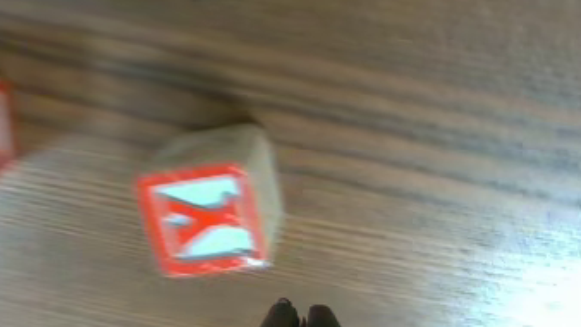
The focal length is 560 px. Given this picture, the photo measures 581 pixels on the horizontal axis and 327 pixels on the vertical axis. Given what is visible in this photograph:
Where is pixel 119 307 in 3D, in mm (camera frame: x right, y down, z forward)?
(-59, 50, 198)

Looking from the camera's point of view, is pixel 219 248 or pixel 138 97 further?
pixel 138 97

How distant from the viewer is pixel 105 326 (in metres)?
0.20

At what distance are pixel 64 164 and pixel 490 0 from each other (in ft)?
0.45

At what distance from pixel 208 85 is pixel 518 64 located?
8.8cm

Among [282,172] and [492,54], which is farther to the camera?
[282,172]

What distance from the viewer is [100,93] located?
169mm

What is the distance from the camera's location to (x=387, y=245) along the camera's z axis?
6.94 inches

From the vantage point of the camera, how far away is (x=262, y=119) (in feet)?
0.55

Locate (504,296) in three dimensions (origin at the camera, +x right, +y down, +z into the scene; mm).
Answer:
(68, 42, 178)

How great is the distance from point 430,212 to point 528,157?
0.03 m

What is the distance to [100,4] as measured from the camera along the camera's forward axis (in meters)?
0.16

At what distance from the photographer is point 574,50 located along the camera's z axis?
0.15 meters

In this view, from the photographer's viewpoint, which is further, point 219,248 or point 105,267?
point 105,267

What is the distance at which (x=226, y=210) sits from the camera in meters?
0.14

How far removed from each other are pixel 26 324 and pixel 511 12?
19.3 centimetres

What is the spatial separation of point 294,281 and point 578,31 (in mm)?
113

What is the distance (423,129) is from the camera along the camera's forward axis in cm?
16.1

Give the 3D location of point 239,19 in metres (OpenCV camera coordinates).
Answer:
(-0.014, -0.041, 0.156)

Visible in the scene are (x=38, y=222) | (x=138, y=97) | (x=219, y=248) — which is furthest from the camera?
(x=38, y=222)

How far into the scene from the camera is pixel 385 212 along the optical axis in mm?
172

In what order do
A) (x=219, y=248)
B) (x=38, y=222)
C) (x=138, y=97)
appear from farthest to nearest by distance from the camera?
(x=38, y=222) → (x=138, y=97) → (x=219, y=248)

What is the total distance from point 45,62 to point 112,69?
0.83 inches
